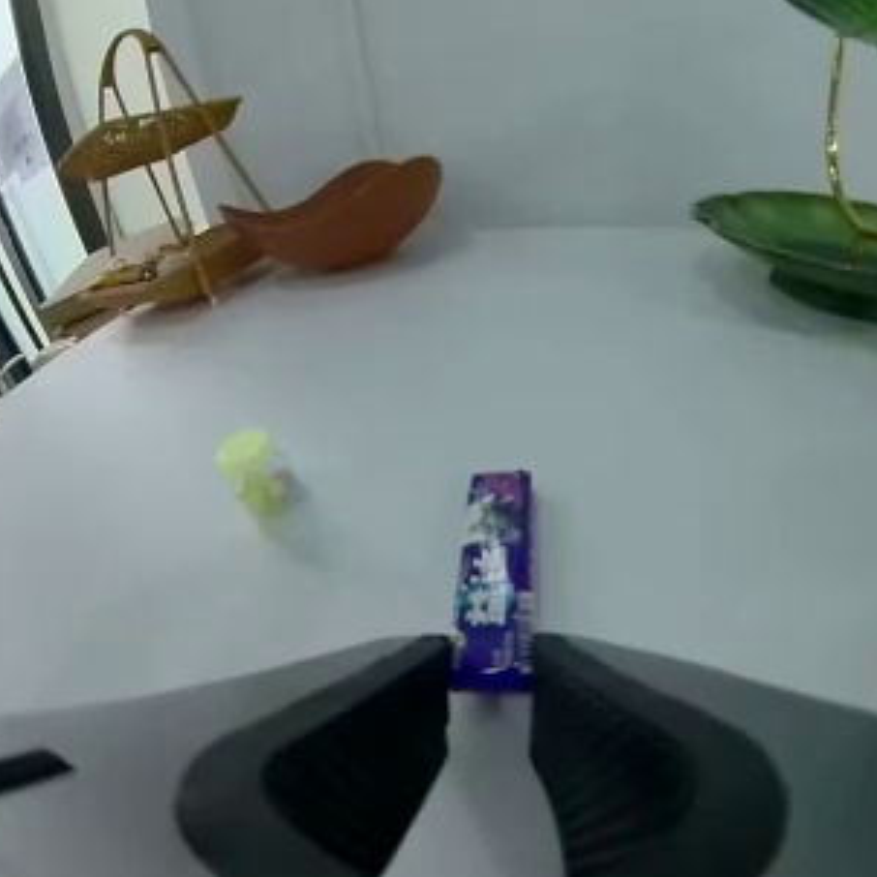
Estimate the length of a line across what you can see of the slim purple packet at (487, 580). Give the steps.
Real span ≈ 2.1 cm
Endpoints: (460, 580), (532, 580)
Span in pixels = 532 − 460 = 72 px
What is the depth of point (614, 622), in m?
0.121
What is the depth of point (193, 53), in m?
0.507
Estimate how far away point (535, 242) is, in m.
0.438
